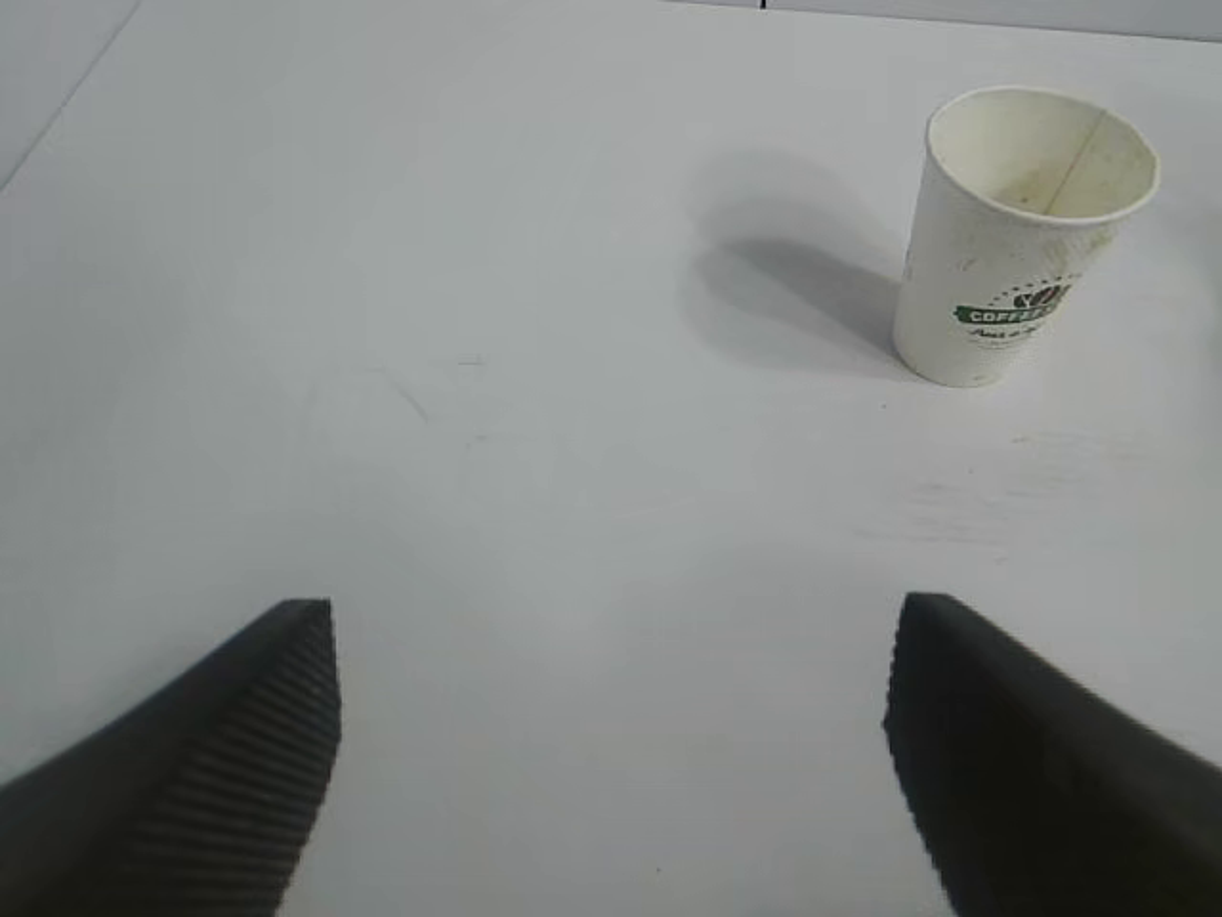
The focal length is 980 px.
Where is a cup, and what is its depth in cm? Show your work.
Pixel: (1037, 172)
Endpoints: (893, 339), (1086, 101)
Size in the image = √((1086 − 893)² + (339 − 101)²) = 306 px
Physical size ≈ 12.8 cm
Depth = focal length × physical size / size in the image = 980 × 12.8 / 306 = 41.0 cm
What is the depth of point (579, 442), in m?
0.445
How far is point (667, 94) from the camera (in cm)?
59.9
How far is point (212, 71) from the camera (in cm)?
60.4
